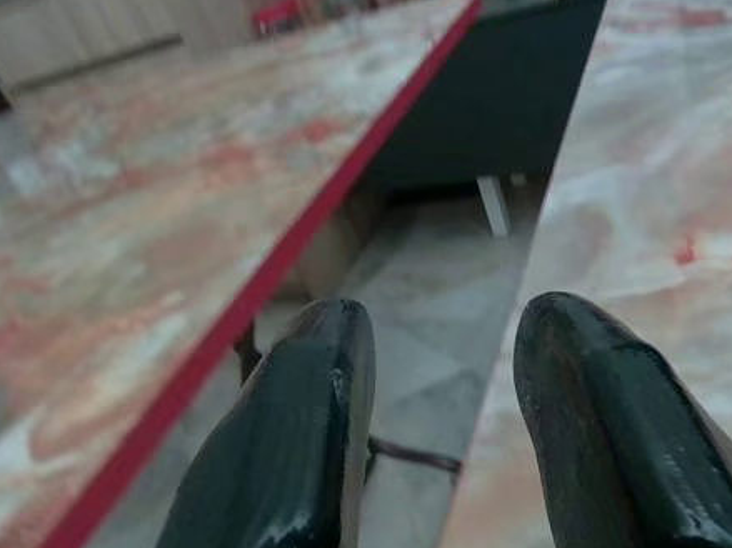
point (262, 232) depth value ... 41.7cm
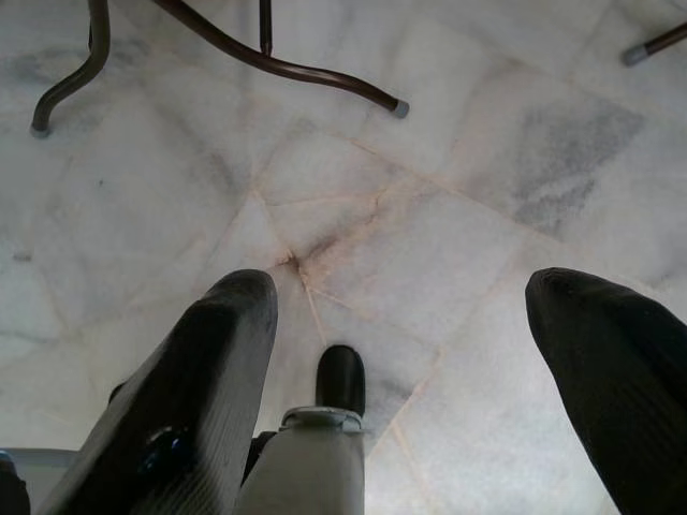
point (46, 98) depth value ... 68.7cm
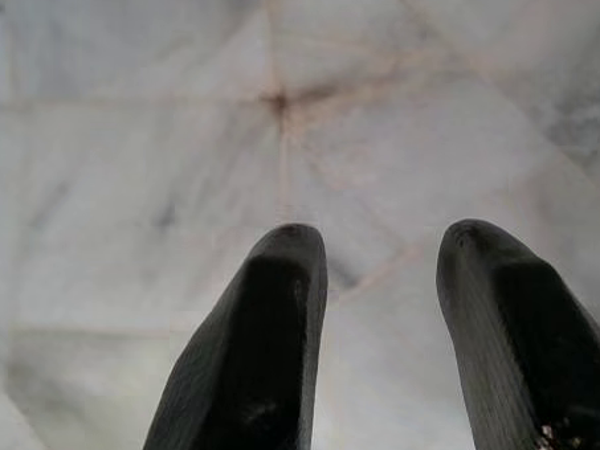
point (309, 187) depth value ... 71.1cm
